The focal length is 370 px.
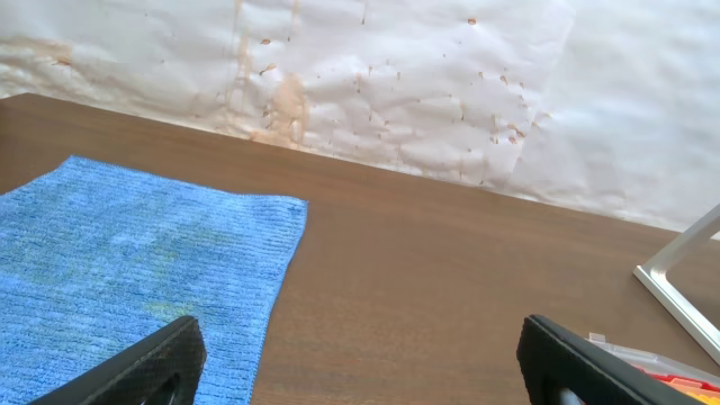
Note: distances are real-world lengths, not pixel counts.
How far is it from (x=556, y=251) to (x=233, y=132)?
52.7 cm

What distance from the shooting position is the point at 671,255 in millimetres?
461

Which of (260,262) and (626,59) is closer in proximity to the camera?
(260,262)

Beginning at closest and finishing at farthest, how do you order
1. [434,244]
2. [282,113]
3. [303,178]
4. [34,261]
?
[34,261], [434,244], [303,178], [282,113]

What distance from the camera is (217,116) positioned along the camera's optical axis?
0.60m

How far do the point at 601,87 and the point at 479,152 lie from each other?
0.662 ft

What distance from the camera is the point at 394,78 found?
1.844 feet

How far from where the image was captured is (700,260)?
57.2 centimetres

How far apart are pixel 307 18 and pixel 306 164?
0.702 ft

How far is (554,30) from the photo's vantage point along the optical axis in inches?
20.66

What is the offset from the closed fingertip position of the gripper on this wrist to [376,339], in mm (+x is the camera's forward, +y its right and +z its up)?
(215, 20, -80)

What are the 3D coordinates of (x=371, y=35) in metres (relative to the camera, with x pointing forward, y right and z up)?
(0.538, 0.029, 0.249)

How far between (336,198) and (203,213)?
0.17 m

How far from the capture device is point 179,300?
300 mm

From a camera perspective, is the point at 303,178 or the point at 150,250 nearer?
the point at 150,250

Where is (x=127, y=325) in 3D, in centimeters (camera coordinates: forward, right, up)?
(27.1, -16.8, -9.1)

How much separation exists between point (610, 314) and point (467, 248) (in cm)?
16.9

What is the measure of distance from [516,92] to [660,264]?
30.6 cm

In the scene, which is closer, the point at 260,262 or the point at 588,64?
the point at 260,262

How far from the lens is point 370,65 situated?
0.56 meters

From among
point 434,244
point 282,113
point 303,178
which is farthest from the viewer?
point 282,113

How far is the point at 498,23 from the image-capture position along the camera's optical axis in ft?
1.72

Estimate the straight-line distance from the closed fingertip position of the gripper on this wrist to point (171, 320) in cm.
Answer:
23.9

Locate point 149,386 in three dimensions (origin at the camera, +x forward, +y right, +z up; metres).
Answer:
(0.078, -0.044, -0.039)

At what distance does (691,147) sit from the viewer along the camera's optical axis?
1.952 ft

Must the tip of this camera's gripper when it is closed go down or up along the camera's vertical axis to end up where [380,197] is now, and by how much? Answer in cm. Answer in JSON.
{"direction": "up", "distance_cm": 4.5}

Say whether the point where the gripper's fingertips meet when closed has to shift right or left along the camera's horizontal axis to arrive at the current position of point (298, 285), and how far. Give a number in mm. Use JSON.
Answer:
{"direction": "left", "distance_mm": 51}
